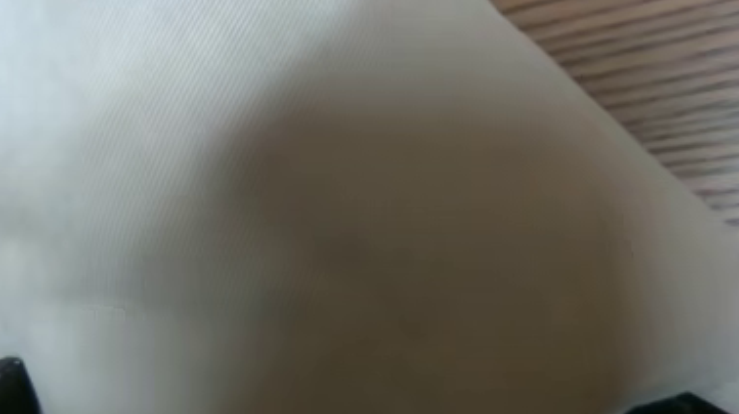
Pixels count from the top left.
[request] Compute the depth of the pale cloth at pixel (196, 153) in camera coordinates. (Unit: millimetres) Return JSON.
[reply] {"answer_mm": 118}
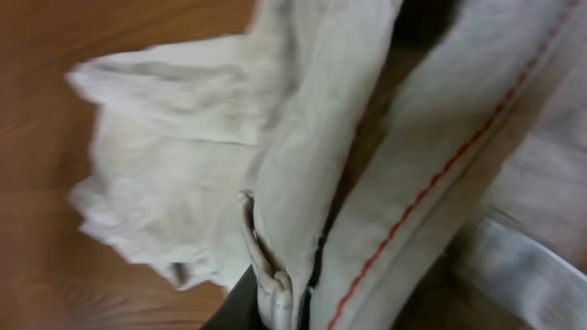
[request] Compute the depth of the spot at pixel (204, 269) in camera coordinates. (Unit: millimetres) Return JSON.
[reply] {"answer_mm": 356}
